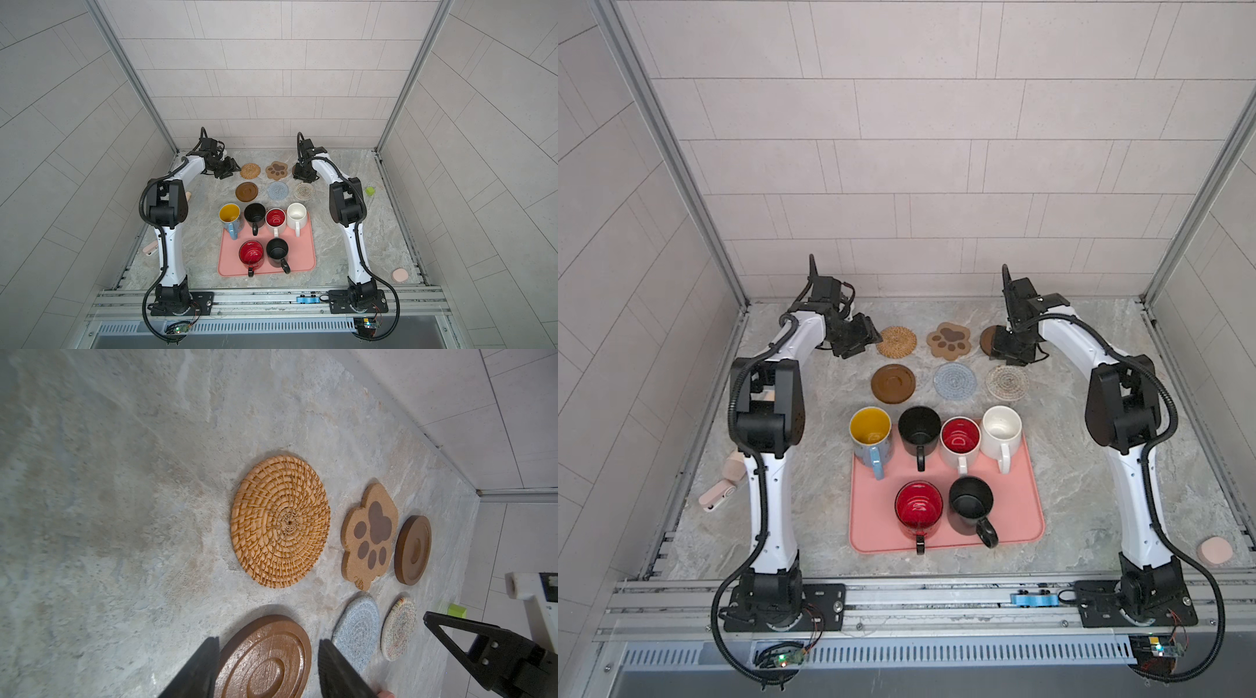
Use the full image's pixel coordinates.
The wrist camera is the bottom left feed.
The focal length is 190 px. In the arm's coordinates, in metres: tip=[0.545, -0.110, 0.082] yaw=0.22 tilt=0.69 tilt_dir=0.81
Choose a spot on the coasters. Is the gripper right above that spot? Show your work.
Coasters: pixel (280, 521)
Spot straight below the gripper: (217, 597)
Offset right in the image: about 0.055 m
Offset up in the image: about 0.053 m
Image right, in the arm's axes = (cos(yaw), sin(yaw)) = (cos(0.22), sin(0.22)) = (0.976, 0.218)
Image up, in the arm's axes = (-sin(yaw), cos(yaw)) = (-0.218, 0.976)
Move = offset right * image right + offset up * image up = 0.055 * (0.976, 0.218) + 0.053 * (-0.218, 0.976) = (0.042, 0.064) m
Target = tip + move = (0.545, -0.110) + (0.042, 0.064) = (0.587, -0.046) m
Length of the move = sqrt(0.042^2 + 0.064^2) = 0.077 m
Lined up (within 0.02 m)? 0.077 >= 0.02, so no
